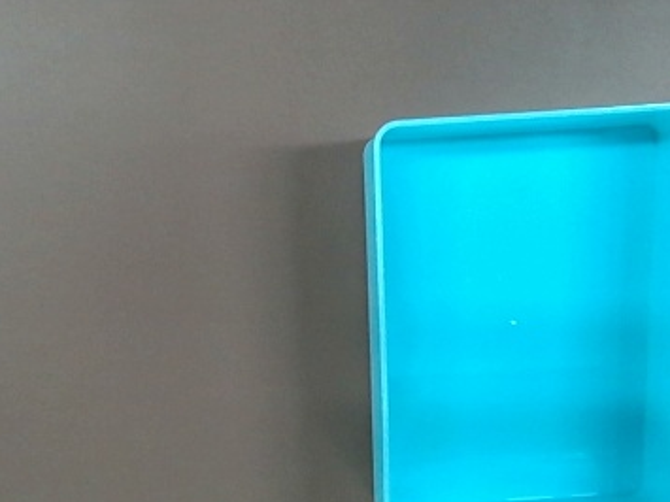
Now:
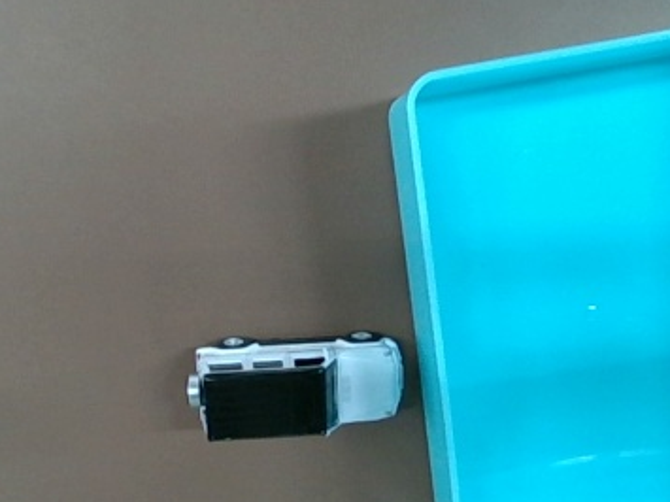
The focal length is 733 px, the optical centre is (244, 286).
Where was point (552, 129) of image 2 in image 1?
[490, 179]
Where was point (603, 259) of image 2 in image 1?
[524, 287]
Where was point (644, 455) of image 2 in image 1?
[547, 453]
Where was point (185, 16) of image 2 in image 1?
[209, 61]
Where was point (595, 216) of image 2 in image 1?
[520, 252]
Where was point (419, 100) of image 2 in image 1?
[384, 143]
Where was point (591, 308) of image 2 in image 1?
[512, 326]
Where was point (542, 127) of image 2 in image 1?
[483, 177]
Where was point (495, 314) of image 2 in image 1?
[435, 324]
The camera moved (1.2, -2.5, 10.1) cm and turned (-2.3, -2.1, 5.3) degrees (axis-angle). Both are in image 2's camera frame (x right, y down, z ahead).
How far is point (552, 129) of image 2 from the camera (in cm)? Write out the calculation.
In image 1: (490, 179)
Lens distortion: small
With the camera's turn undone = (490, 179) rotated by (2.3, 2.1, -5.3) degrees = (510, 123)
Disparity in x = 510 - 552 = -42 px
Pixels from centre = 510 - 244 = 266 px
Depth = (focal length · move right - pixels from centre · move ahead) / disparity = (733 · 1.2 - 266 · 10.1) / (-42) = (879.6 - 2686.6) / (-42) = -1807 / (-42) = 43.0 cm
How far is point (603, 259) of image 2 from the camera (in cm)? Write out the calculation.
In image 1: (524, 287)
Lens distortion: small
With the camera's turn undone = (524, 287) rotated by (2.3, 2.1, -5.3) degrees = (553, 230)
Disparity in x = 553 - 603 = -50 px
Pixels from centre = 553 - 244 = 309 px
Depth = (focal length · move right - pixels from centre · move ahead) / disparity = (733 · 1.2 - 309 · 10.1) / (-50) = (879.6 - 3120.9) / (-50) = -2241.3 / (-50) = 44.8 cm
